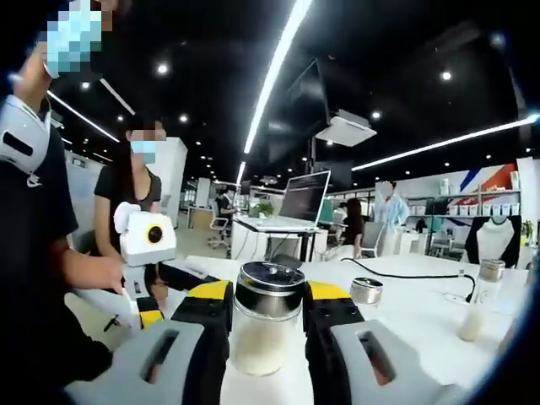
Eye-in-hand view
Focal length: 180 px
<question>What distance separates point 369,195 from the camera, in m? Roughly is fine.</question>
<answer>It's 5.36 m away.</answer>
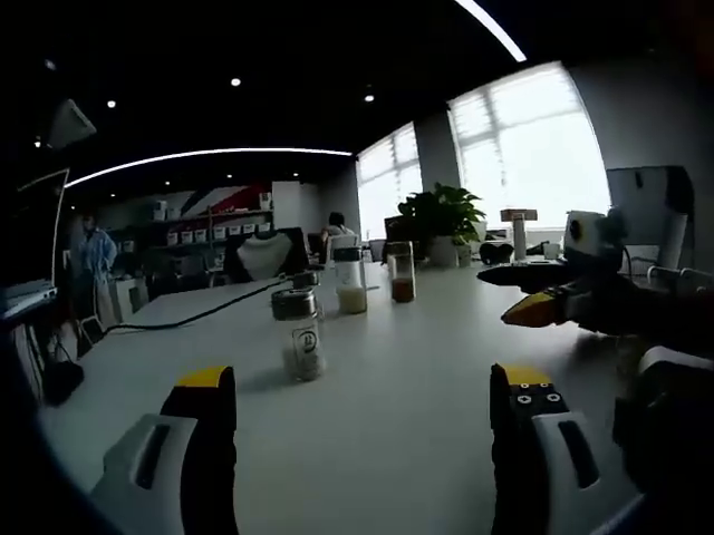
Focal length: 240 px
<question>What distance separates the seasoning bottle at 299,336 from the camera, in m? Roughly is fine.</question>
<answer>It's 0.20 m away.</answer>
